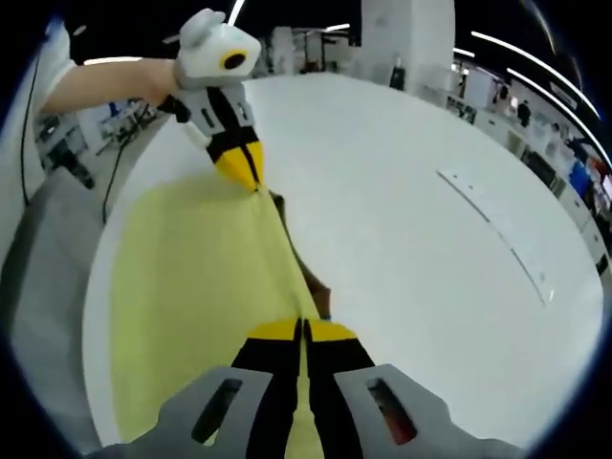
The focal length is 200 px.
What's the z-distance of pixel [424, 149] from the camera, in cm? It's 33.2 centimetres away.
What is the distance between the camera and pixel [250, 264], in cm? Roughly 16.6 centimetres.
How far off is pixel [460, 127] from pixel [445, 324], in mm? Best guess: 722 millimetres.
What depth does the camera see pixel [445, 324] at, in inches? Somewhere near 5.0 inches.
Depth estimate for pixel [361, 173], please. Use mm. About 270 millimetres.
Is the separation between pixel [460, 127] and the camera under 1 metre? yep
